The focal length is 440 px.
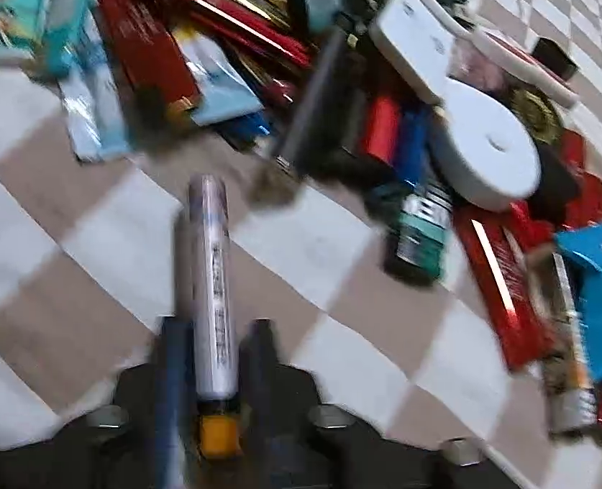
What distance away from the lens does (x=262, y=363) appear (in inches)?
4.02

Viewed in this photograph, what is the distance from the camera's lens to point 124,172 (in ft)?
0.440

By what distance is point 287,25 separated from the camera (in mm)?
164

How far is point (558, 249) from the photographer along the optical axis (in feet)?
0.549

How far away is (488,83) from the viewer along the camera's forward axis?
187 mm

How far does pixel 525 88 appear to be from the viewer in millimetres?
194

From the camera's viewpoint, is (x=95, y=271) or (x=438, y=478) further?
(x=95, y=271)

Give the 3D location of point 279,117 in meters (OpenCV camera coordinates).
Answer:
(-0.007, -0.045, 0.155)

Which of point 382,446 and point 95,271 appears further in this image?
point 95,271

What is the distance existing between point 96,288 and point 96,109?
63 mm

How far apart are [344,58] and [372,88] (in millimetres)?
17

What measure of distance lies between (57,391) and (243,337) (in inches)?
2.21

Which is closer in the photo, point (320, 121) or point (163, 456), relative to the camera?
point (163, 456)

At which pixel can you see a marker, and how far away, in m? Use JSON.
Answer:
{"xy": [213, 279], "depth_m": 0.120}

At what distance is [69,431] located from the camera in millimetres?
67

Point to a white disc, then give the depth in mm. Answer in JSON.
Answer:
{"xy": [493, 148], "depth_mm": 162}

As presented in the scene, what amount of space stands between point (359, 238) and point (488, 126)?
7.3 centimetres

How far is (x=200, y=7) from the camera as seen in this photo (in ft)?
0.469

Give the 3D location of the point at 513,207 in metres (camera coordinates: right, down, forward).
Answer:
(0.092, -0.014, 0.175)
